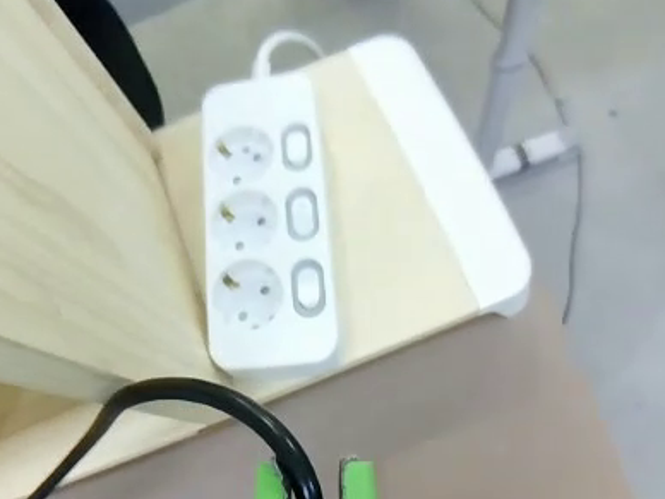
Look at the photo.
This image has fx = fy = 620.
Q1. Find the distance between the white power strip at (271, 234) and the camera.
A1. 13 inches.

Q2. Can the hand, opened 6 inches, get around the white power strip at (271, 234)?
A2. Yes.

